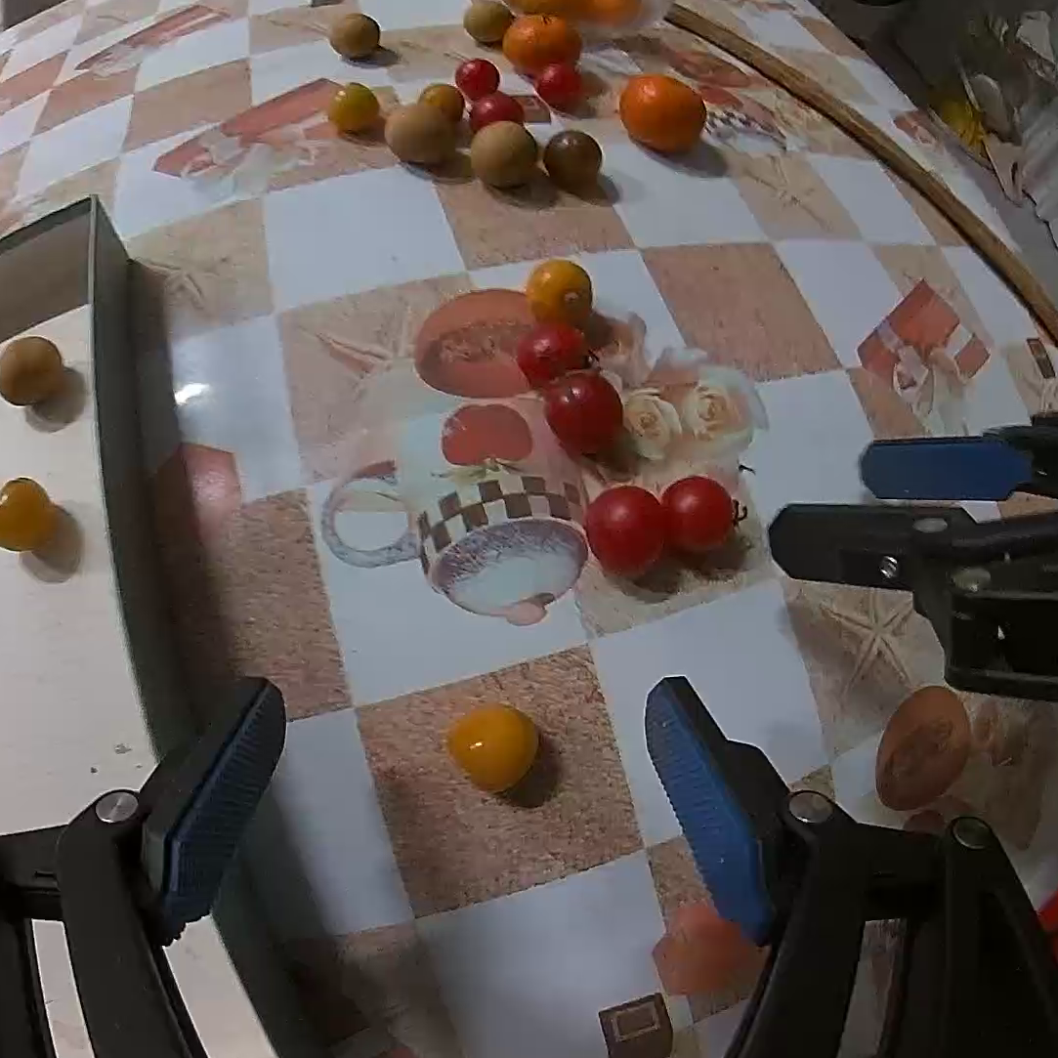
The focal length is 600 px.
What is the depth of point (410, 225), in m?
0.199
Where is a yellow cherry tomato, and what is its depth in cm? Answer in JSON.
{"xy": [494, 743], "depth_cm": 13.6}
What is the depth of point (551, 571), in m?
0.167
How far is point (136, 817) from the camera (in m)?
0.068
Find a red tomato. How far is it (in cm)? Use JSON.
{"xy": [624, 523], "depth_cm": 15.3}
